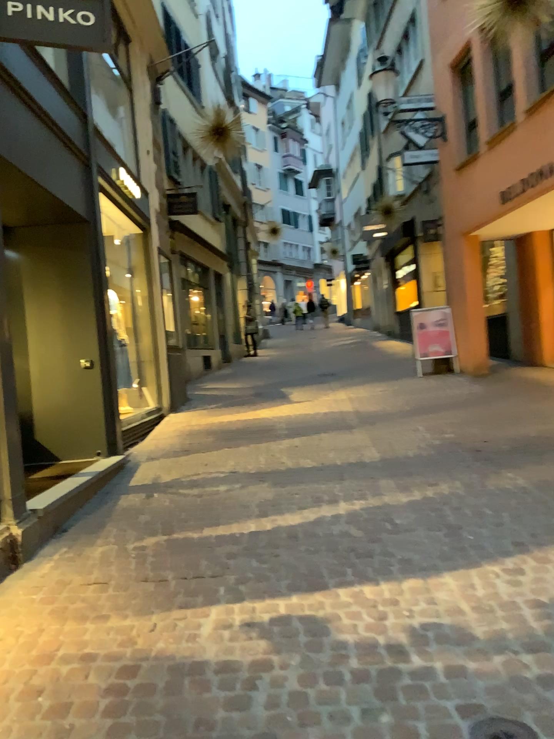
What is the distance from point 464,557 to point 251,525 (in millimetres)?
1339

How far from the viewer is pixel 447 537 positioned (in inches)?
133

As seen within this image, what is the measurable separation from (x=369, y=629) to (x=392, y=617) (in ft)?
0.44

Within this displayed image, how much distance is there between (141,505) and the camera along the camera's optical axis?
172 inches

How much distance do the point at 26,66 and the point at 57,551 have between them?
331 cm

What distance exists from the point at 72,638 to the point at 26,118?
11.3 feet

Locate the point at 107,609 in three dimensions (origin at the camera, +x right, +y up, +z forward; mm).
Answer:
(-779, -1142, 2812)

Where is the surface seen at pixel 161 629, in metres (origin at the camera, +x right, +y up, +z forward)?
(-0.49, -1.14, 2.59)

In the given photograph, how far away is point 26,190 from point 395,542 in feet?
12.1

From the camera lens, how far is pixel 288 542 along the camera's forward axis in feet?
11.5

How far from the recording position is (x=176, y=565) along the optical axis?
326 centimetres

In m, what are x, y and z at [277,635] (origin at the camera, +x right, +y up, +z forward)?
(0.01, -1.12, 2.49)

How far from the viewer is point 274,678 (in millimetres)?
2193

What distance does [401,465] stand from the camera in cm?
500

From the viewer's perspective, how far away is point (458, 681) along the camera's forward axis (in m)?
2.10

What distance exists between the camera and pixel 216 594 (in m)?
2.89

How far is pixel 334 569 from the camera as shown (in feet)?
10.2
